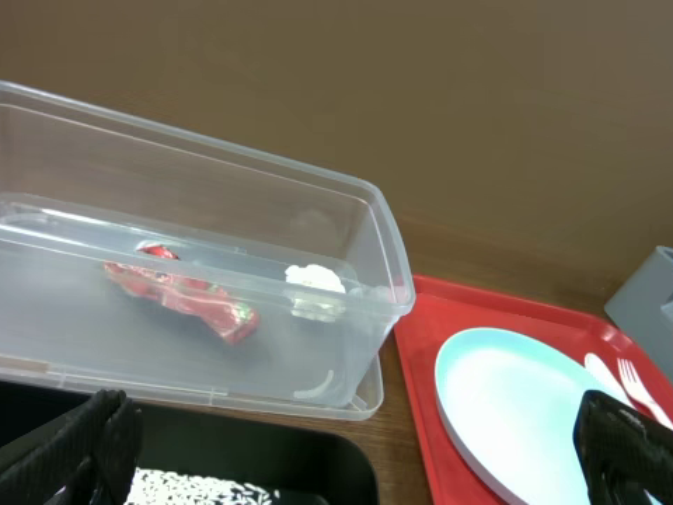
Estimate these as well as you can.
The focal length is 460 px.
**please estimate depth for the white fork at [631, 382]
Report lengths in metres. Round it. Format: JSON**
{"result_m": 0.43}

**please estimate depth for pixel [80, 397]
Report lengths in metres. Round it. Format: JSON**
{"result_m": 0.22}

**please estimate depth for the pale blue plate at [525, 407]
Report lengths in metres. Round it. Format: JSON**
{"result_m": 0.36}

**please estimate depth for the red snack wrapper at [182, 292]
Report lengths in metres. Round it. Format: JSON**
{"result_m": 0.24}

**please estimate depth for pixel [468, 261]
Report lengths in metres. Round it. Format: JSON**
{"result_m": 0.57}

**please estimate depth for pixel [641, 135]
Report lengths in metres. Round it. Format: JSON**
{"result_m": 0.59}

